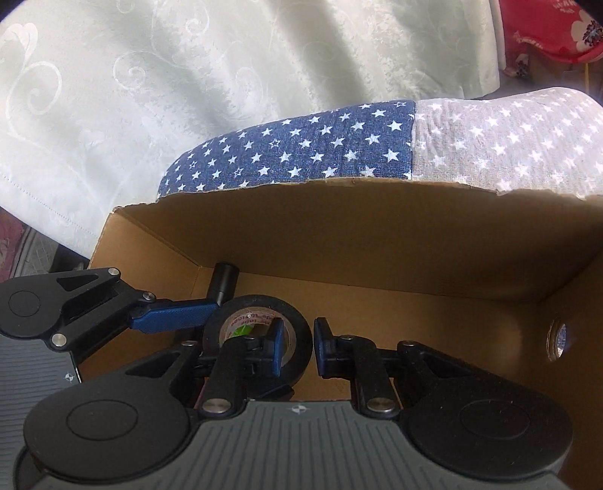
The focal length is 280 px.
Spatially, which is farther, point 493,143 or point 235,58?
point 235,58

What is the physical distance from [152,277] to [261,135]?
0.209 metres

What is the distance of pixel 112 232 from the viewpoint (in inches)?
7.42

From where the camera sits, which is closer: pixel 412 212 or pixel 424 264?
pixel 412 212

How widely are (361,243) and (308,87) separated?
711 millimetres

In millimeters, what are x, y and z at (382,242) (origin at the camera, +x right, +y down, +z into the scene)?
(37, -7, 131)

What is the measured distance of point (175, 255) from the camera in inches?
9.72

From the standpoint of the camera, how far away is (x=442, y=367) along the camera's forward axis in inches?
2.86

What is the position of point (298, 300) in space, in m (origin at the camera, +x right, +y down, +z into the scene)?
(-0.006, 0.033, 0.215)

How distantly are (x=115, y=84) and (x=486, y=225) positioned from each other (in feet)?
1.435

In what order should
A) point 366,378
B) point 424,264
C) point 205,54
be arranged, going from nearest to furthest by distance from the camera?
1. point 366,378
2. point 424,264
3. point 205,54

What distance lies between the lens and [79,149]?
0.247 m

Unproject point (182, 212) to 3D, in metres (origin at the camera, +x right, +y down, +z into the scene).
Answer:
(-0.079, -0.029, 0.162)

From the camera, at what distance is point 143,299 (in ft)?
0.505

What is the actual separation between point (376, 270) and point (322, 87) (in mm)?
715

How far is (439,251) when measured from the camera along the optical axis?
0.399ft

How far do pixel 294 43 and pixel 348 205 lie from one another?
2.140 ft

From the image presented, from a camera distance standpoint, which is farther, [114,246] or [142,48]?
[142,48]

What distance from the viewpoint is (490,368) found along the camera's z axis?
139 mm

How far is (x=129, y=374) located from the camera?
6.3cm

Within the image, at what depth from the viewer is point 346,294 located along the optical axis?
201 mm

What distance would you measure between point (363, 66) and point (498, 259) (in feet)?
2.450

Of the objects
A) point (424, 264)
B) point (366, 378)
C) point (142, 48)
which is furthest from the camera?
point (142, 48)
